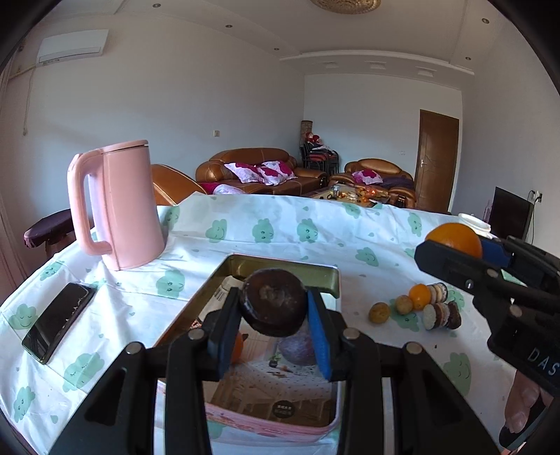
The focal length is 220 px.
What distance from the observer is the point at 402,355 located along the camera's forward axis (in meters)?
0.062

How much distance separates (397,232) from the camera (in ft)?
1.458

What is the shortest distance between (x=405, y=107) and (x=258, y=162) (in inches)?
127.25

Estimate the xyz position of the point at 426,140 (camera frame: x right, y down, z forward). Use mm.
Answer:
(3047, -1984, 3117)

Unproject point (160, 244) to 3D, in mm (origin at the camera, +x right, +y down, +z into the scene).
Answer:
(-217, 9, 370)

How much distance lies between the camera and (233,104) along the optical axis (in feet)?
8.968

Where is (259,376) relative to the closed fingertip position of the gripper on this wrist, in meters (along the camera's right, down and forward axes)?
(-0.013, 0.091, 0.038)

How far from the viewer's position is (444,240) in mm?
91

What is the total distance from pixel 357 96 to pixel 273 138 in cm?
209.4

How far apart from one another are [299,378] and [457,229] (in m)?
0.176

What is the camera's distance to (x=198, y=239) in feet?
1.321

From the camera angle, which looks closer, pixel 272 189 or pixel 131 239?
pixel 131 239

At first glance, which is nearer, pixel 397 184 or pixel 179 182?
pixel 179 182

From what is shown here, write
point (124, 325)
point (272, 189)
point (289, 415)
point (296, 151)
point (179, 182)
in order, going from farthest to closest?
point (296, 151)
point (272, 189)
point (179, 182)
point (124, 325)
point (289, 415)

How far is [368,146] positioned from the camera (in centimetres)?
378.9

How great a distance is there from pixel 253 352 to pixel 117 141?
7.906 ft

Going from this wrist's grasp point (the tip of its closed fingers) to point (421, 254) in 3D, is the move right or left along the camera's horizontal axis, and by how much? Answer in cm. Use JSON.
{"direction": "right", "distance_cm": 8.2}

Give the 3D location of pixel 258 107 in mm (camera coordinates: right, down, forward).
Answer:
(-265, -2254, 3153)

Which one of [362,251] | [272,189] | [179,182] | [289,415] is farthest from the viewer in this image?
[272,189]

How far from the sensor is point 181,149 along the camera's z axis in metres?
2.299

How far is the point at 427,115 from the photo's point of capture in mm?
2903

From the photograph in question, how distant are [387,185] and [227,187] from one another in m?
2.838

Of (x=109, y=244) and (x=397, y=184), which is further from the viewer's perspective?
(x=397, y=184)

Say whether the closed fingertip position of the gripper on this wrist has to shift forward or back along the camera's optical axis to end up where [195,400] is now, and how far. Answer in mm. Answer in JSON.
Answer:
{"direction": "back", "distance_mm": 85}

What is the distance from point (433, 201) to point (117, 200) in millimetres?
4791

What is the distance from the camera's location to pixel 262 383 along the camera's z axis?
162mm

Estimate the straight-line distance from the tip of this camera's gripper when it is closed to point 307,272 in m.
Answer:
0.151
